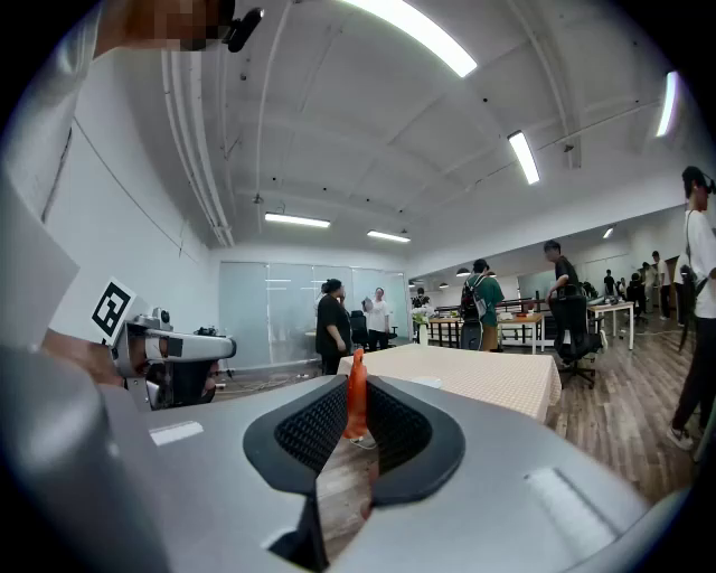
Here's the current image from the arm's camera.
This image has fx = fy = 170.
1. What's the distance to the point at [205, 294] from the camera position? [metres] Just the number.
2.707
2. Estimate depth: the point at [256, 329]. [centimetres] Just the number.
325.7
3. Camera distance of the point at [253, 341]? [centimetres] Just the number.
317.9
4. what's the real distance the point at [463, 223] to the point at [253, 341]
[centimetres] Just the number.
565.2
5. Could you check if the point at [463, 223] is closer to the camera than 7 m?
Yes.
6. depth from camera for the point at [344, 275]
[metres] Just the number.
4.444
